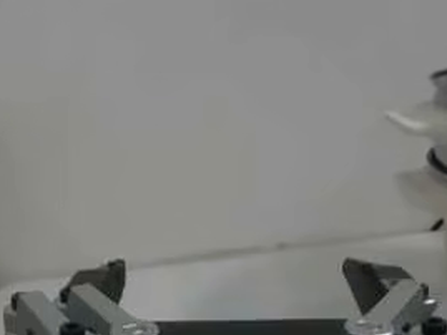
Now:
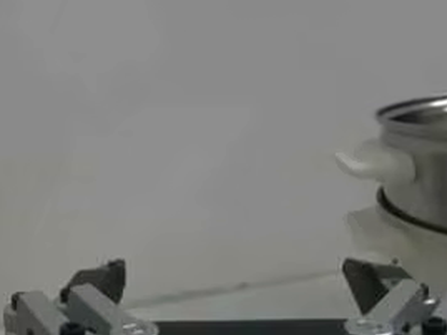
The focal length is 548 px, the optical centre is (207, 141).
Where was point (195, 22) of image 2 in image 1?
out of view
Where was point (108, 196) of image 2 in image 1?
[153, 154]
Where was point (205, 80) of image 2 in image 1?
[252, 42]
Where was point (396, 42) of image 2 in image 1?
[445, 10]
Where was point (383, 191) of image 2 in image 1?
[433, 152]
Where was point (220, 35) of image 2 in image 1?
out of view
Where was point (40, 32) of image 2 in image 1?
out of view
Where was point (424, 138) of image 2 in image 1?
out of view
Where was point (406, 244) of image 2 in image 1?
out of view
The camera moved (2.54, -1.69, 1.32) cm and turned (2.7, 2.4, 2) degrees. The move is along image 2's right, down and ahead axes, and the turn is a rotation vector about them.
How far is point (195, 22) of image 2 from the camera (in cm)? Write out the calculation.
In image 1: out of view, so can't triangulate
Estimated depth ~ 65.1 cm
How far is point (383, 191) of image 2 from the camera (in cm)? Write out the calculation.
In image 1: (433, 152)
Lens distortion: small
Corrected for the turn = (433, 152) rotated by (-2.7, -2.4, -2) degrees = (408, 170)
Disparity in x = 408 - 383 = 25 px
Pixels from centre = 408 - 207 = 201 px
Depth = (focal length * move right - pixels from centre * move ahead) / disparity = (548 * 2.54 - 201 * 1.32) / 25 = (1391.92 - 265.32) / 25 = 1126.6 / 25 = 45.1 cm
